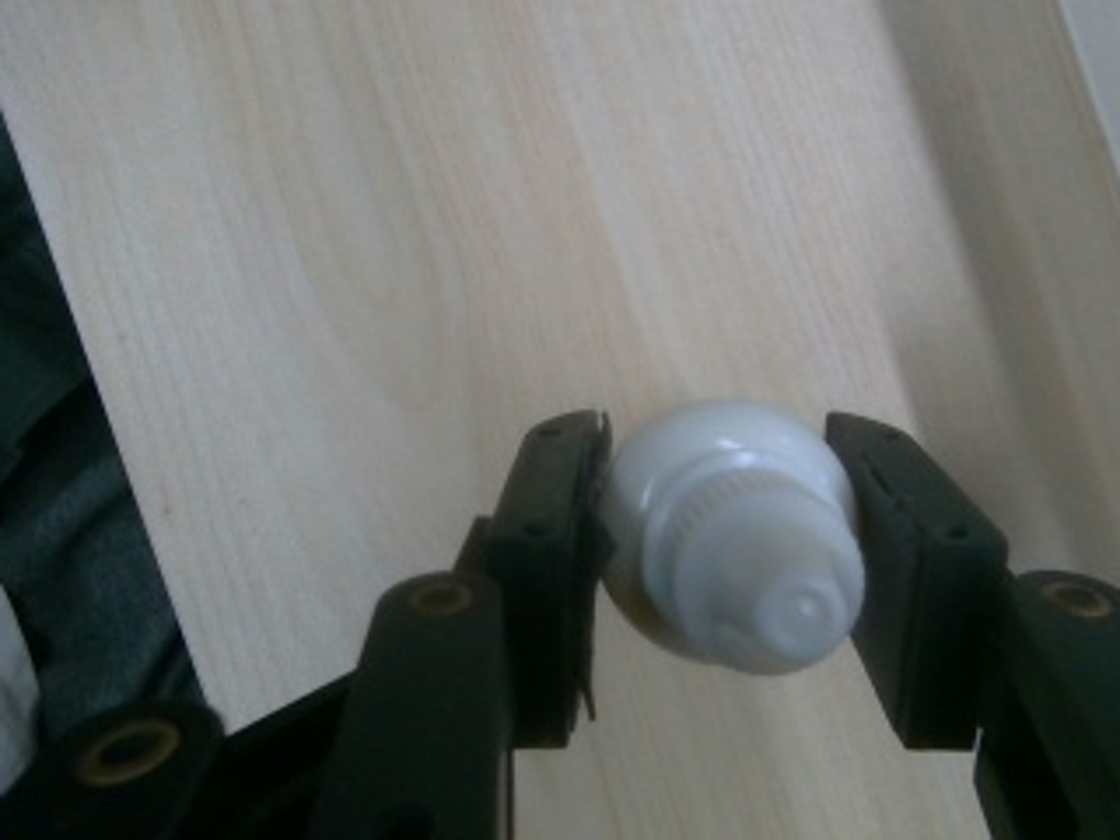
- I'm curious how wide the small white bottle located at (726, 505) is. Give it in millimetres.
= 26
